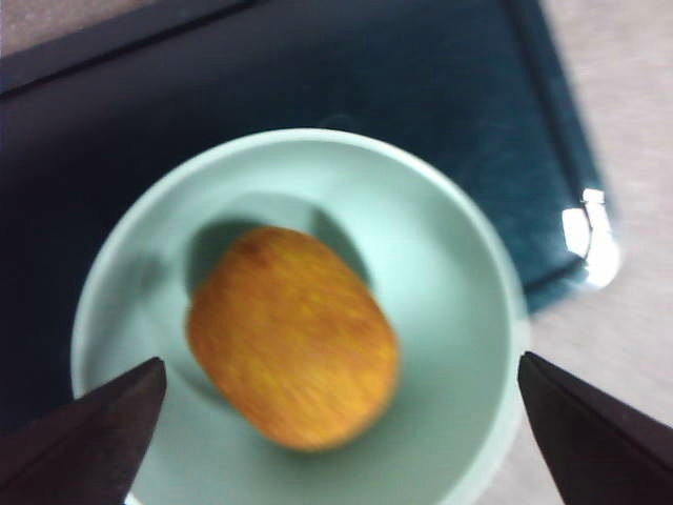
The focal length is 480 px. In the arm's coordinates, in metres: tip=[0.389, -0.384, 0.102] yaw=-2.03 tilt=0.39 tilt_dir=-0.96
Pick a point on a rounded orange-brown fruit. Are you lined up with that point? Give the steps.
Rounded orange-brown fruit: pixel (291, 337)
Where the gripper would land: (334, 351)
Gap right in the image ≈ -0.012 m
Gap up in the image ≈ 0.004 m
Image right, in the arm's axes = (cos(yaw), sin(yaw)) = (cos(-2.03), sin(-2.03)) = (-0.443, -0.896)
Image up, in the arm's axes = (-sin(yaw), cos(yaw)) = (0.896, -0.443)
Move = gap right × image right + gap up × image up = -0.012 × (-0.443, -0.896) + 0.004 × (0.896, -0.443) = (0.009, 0.009) m
New position = tip + move = (0.389, -0.384) + (0.009, 0.009) = (0.398, -0.375) m
Distance to move = √(0.009² + 0.009²) = 0.013 m
Lined up (within 0.02 m)? 0.013 < 0.02, so yes
